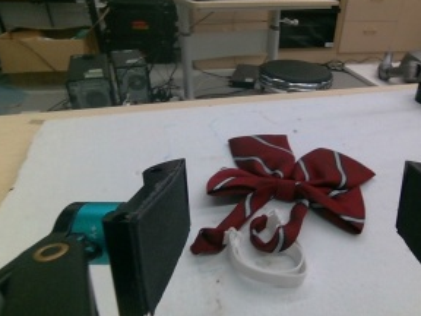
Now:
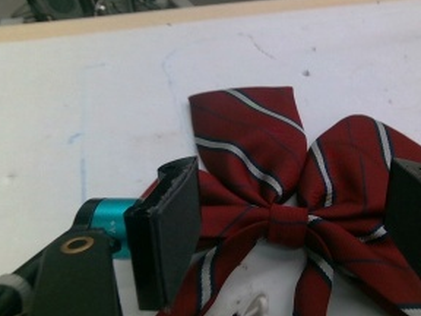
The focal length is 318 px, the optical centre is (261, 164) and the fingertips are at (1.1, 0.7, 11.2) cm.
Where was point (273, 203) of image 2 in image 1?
[278, 178]
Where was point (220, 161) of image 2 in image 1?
[249, 164]
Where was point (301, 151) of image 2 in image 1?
[292, 161]
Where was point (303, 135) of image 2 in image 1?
[293, 155]
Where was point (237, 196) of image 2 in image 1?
[259, 176]
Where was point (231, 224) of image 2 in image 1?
[258, 183]
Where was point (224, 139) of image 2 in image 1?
[251, 155]
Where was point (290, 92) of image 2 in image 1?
[285, 137]
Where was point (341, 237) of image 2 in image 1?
[313, 191]
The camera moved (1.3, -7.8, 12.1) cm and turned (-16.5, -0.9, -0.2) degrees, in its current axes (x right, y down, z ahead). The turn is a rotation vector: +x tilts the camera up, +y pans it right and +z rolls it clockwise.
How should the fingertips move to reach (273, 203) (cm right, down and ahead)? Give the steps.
Same point in image 1: (278, 178)
Lens distortion: small
Without the rotation = (278, 178) rotated by (16.5, 0.9, 0.2) degrees = (284, 85)
Parallax in y = 85 − 203 = -118 px
Pixels from centre = 85 − 164 = -79 px
Depth = (focal length × move down − pixels from centre × move ahead) ÷ parallax = (318 × (-7.8) − (-79) × 12.1) ÷ (-118) = (-2480.4 − (-955.9)) ÷ (-118) = -1524.5 ÷ (-118) = 12.9 cm
Right of the camera = (x − centre x) × depth ÷ focal length = (273 − 261) × 12.9 ÷ 318 = 0.5 cm
Down from the camera = (y − centre y) × depth ÷ focal length = (203 − 164) × 12.9 ÷ 318 = 1.6 cm
From the fingertips = (right, down, depth) − fingertips = (0.5, 1.6, 12.9) − (1.1, 0.7, 11.2) = (-0.6, 0.9, 1.7) cm
Between the fingers? maybe
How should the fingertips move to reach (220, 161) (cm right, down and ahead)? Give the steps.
Same point in image 1: (249, 164)
Lens distortion: small
Without the rotation = (249, 164) rotated by (16.5, 0.9, 0.2) degrees = (254, 70)
Parallax in y = 70 − 161 = -91 px
Pixels from centre = 70 − 164 = -94 px
Depth = (focal length × move down − pixels from centre × move ahead) ÷ parallax = (318 × (-7.8) − (-94) × 12.1) ÷ (-91) = (-2480.4 − (-1137.4)) ÷ (-91) = -1343 ÷ (-91) = 14.8 cm
Right of the camera = (x − centre x) × depth ÷ focal length = (220 − 261) × 14.8 ÷ 318 = -1.9 cm
Down from the camera = (y − centre y) × depth ÷ focal length = (161 − 164) × 14.8 ÷ 318 = -0.1 cm
From the fingertips = (right, down, depth) − fingertips = (-1.9, -0.1, 14.8) − (1.1, 0.7, 11.2) = (-3.0, -0.8, 3.6) cm
Between the fingers? no
